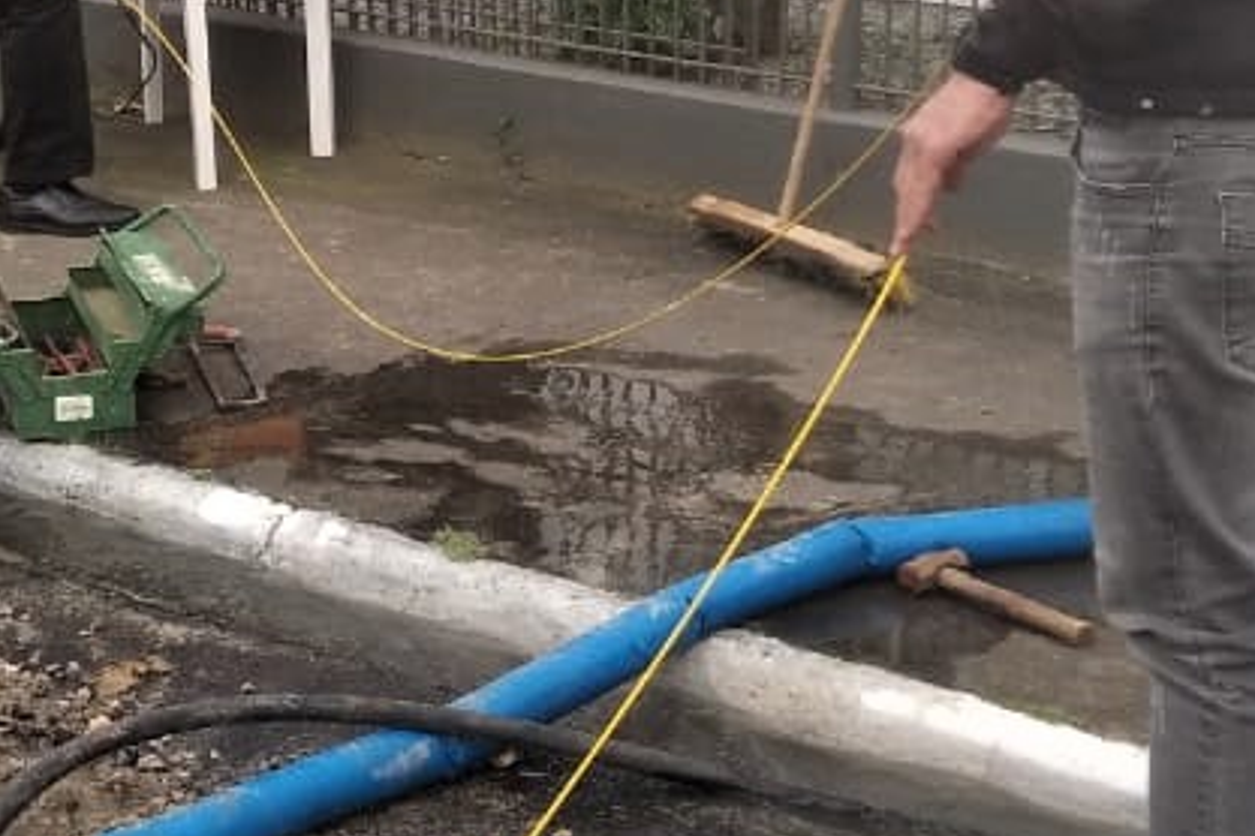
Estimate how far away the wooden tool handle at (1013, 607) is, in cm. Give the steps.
Edges: (934, 566), (1090, 642)
True span ≈ 29.5 cm
Span in pixels = sqrt((1090 - 934)^2 + (642 - 566)^2) = 174 px
Focal length ≈ 2890 px
Depth = focal length * true span / span in pixels = 2890 * 29.5 / 174 = 490.0 cm
